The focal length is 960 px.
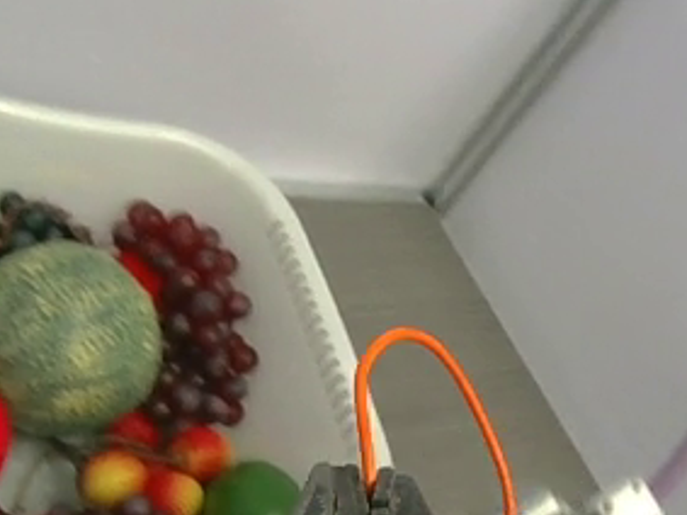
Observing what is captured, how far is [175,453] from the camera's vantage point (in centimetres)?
59.2

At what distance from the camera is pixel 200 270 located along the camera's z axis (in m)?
0.655

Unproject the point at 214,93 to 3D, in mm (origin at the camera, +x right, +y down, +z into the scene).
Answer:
(-111, -140, 857)

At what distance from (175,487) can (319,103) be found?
45.9 centimetres

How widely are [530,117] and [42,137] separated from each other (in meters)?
0.545

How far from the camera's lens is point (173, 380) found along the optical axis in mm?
628

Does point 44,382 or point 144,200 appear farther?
point 144,200

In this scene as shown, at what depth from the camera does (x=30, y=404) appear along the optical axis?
22.01 inches

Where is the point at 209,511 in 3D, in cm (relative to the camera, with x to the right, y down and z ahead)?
(-8.0, 15.2, 56.1)

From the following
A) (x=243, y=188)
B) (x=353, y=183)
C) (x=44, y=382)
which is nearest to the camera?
(x=44, y=382)

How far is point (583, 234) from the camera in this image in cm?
95.6

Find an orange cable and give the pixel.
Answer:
(450, 365)

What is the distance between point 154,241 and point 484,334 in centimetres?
40.9

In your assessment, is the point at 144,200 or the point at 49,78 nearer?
the point at 144,200

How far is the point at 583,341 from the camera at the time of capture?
3.118ft

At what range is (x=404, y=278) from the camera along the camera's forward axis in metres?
0.956

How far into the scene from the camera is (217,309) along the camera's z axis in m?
0.639

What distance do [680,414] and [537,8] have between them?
1.353ft
